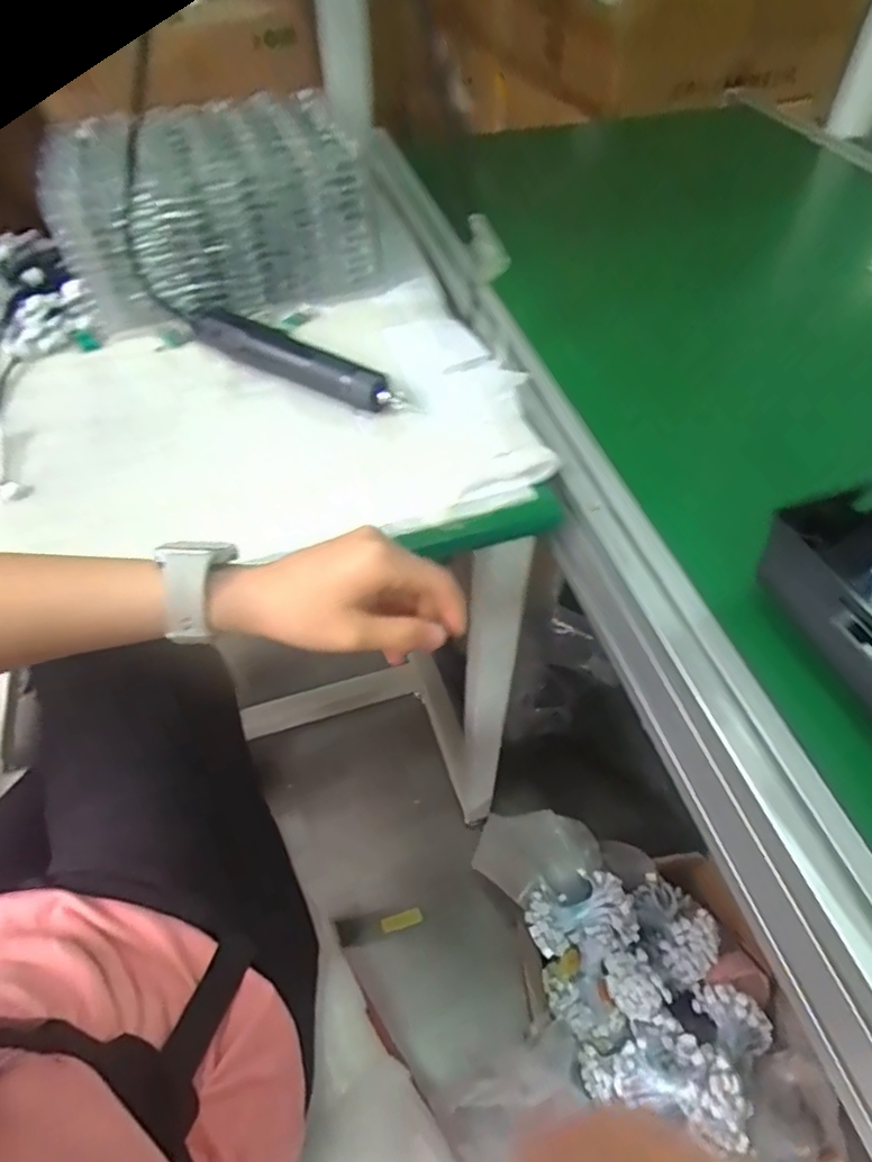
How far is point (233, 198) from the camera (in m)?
0.573
